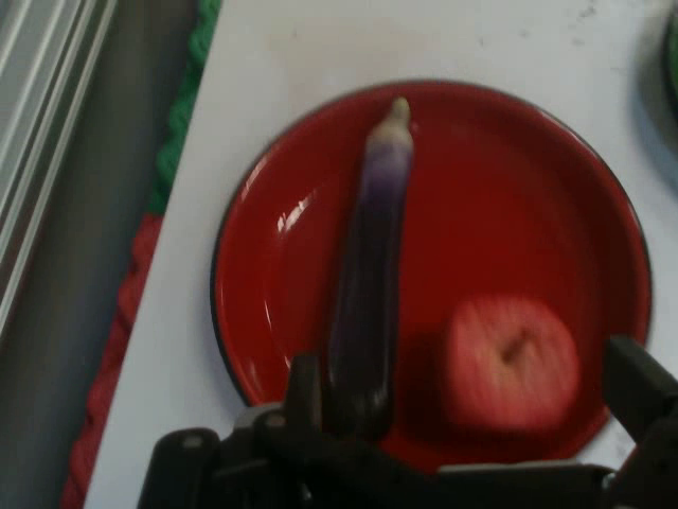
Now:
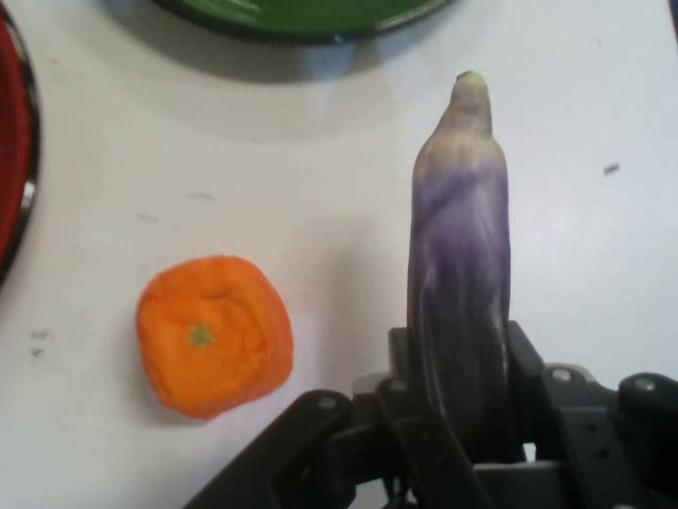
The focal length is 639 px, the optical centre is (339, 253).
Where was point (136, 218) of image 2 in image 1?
out of view
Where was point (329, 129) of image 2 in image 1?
out of view
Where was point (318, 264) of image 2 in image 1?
out of view
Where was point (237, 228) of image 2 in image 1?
out of view
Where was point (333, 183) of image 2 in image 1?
out of view
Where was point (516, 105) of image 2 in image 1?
out of view
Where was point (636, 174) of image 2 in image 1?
out of view
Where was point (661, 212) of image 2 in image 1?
out of view
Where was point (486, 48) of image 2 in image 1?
out of view
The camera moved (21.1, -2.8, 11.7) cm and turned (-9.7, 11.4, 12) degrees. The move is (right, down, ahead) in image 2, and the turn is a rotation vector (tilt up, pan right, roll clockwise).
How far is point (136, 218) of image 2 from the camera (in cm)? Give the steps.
In image 1: out of view, so can't triangulate
Depth by eye ~ 29.0 cm
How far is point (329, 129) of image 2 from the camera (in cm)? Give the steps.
In image 1: out of view, so can't triangulate
Depth by eye ~ 30.7 cm
